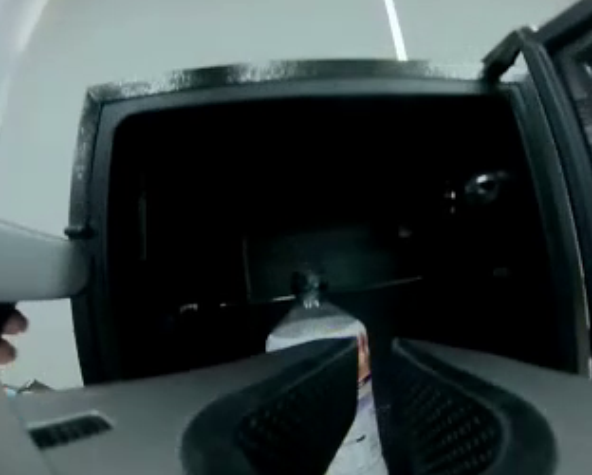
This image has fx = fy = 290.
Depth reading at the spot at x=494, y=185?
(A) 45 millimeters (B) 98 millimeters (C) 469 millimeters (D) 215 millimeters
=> (D) 215 millimeters
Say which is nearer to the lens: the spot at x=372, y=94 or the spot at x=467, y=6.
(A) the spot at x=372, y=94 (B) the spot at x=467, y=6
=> (A) the spot at x=372, y=94
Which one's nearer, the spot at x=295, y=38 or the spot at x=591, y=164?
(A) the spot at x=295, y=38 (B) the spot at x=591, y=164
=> (B) the spot at x=591, y=164
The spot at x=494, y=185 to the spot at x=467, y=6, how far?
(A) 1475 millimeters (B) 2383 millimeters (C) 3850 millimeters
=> (A) 1475 millimeters
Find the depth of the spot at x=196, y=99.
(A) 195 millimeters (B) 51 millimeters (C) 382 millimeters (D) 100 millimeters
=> (A) 195 millimeters
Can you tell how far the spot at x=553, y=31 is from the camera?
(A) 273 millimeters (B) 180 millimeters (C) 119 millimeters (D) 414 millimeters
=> (C) 119 millimeters
